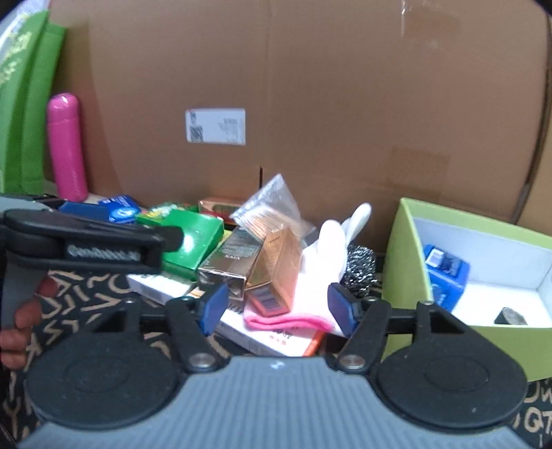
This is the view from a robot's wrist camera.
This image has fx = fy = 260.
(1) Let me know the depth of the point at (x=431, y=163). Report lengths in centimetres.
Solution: 18.8 cm
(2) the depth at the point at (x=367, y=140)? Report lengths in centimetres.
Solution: 19.6 cm
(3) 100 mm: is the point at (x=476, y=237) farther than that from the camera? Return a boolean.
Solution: true
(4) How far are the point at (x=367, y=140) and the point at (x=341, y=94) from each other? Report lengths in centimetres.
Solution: 4.3 cm
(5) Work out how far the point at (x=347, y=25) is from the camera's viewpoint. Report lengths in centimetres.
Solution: 14.5 cm
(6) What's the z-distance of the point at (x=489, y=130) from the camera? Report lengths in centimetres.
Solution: 15.3 cm
